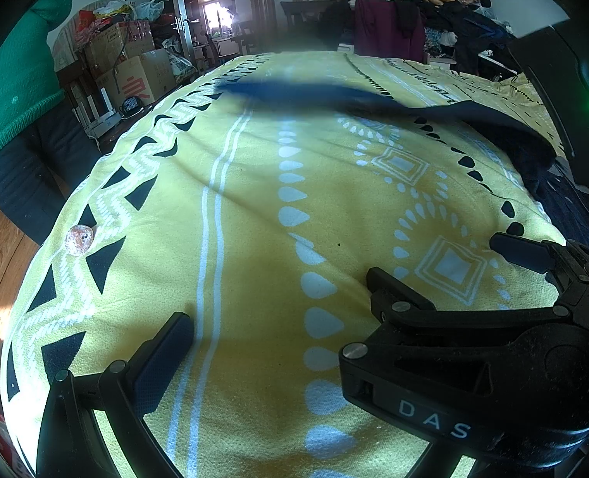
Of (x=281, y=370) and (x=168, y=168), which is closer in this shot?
(x=281, y=370)

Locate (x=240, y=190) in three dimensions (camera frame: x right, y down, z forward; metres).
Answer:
(-0.040, -0.036, 0.174)

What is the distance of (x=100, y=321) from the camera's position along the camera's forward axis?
10.4 centimetres

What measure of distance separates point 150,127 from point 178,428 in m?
0.384

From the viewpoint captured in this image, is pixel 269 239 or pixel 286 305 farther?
pixel 269 239

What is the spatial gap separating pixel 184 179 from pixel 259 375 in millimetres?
164

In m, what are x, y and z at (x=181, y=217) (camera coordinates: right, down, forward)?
(-0.079, -0.016, 0.155)

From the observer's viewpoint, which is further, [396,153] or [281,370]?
[396,153]

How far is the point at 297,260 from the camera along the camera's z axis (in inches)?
5.01

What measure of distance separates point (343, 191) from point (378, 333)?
0.117 metres

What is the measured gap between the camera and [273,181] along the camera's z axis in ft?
0.592

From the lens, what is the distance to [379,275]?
10.6 cm

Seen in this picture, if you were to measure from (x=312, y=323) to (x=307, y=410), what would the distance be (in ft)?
0.135

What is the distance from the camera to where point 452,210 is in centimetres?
16.7

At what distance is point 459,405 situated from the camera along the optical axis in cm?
3.5

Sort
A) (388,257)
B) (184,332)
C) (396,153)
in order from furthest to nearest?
(396,153), (388,257), (184,332)

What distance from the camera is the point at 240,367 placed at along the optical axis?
9.4 cm

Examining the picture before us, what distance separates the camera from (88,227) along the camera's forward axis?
0.505 ft

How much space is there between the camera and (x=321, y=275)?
0.121 meters

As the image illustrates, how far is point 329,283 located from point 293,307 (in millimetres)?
22

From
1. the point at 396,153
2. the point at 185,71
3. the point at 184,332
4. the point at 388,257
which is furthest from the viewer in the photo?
the point at 185,71

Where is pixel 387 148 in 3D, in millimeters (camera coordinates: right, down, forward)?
(96, -95, 224)

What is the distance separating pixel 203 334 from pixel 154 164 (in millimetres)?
193
